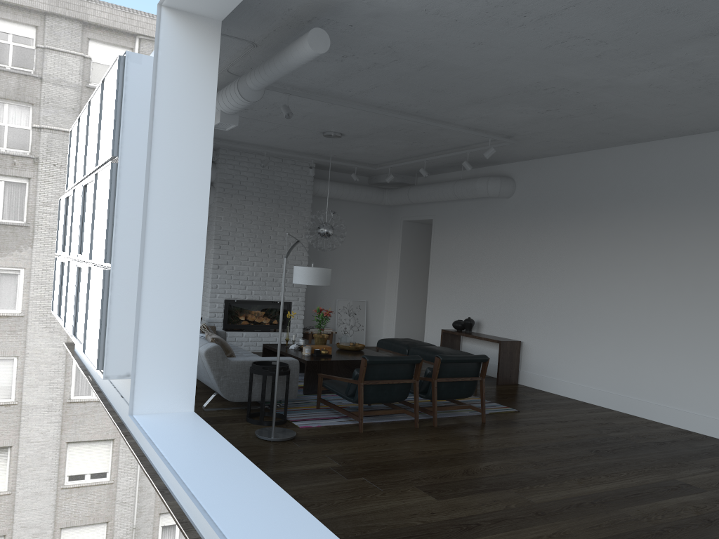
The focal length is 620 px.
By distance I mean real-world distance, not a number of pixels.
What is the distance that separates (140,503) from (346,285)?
338 inches

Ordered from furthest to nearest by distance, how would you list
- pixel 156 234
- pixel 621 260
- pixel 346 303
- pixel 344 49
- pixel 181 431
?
pixel 346 303
pixel 621 260
pixel 344 49
pixel 156 234
pixel 181 431

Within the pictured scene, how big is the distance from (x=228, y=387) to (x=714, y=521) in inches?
159

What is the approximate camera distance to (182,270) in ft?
11.7

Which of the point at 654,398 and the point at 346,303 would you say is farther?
the point at 346,303

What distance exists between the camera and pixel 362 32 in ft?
15.0

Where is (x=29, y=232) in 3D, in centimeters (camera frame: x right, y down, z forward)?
(-748, -84, 1414)

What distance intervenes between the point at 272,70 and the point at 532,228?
5.52m

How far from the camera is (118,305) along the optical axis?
4.50 m

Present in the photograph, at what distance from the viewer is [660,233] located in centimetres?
714

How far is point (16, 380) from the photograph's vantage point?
46.3ft

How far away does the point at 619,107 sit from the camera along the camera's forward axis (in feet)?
19.8

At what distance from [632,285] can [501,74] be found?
3490 millimetres

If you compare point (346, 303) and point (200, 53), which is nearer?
point (200, 53)

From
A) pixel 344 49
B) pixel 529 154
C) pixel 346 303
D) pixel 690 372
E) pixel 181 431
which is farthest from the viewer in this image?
pixel 346 303

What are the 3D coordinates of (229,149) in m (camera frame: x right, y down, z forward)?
(-2.06, -1.89, 9.84)

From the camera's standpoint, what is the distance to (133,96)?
14.7 feet

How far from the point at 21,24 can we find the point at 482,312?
12.0m

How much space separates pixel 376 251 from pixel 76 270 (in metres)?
6.73

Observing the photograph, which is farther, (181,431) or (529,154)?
(529,154)

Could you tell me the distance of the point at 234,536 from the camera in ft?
6.68

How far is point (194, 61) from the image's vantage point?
140 inches

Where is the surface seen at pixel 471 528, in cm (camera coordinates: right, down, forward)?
(66, 154, 369)
